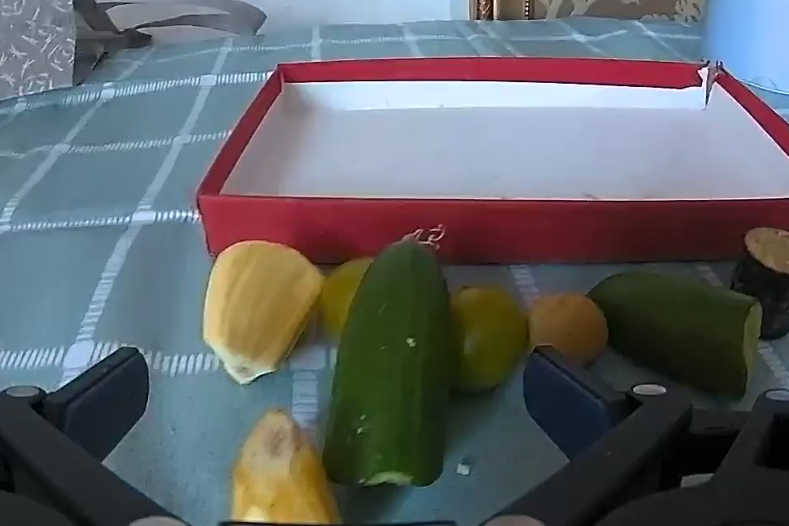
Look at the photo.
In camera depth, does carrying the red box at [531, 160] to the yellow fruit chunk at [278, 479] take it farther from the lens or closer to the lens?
closer

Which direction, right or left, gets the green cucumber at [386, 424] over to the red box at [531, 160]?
right

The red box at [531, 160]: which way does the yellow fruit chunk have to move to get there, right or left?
right

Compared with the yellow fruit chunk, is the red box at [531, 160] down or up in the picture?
up

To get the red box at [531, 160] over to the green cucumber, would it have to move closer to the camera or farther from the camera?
closer

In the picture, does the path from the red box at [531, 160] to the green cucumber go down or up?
down

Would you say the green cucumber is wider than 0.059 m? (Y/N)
N

